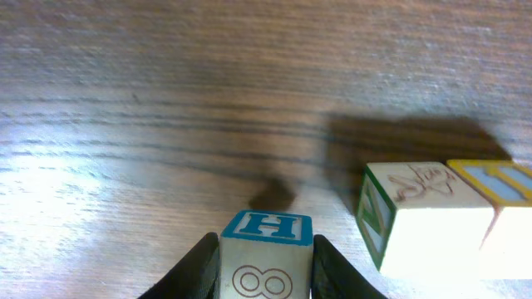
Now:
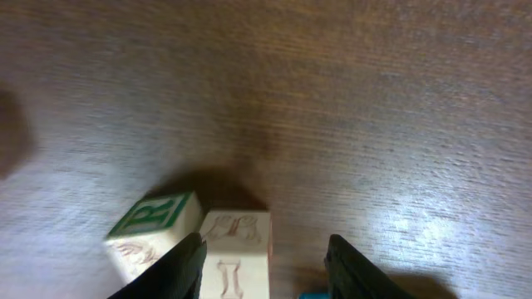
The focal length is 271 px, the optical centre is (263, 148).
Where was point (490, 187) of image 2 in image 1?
out of view
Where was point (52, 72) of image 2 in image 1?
out of view
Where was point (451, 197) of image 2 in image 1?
out of view
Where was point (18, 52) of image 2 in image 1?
out of view
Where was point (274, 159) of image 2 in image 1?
out of view
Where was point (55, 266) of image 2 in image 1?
out of view
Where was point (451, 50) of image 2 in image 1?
out of view
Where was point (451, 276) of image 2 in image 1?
out of view
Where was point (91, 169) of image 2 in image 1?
out of view
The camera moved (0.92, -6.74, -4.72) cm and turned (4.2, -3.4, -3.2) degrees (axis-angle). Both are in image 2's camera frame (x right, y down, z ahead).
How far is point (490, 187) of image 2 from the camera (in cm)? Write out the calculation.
In image 1: out of view, so can't triangulate
Depth ~ 12.1 cm
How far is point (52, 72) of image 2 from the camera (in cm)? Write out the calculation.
In image 1: out of view, so can't triangulate
Depth ~ 11.4 cm
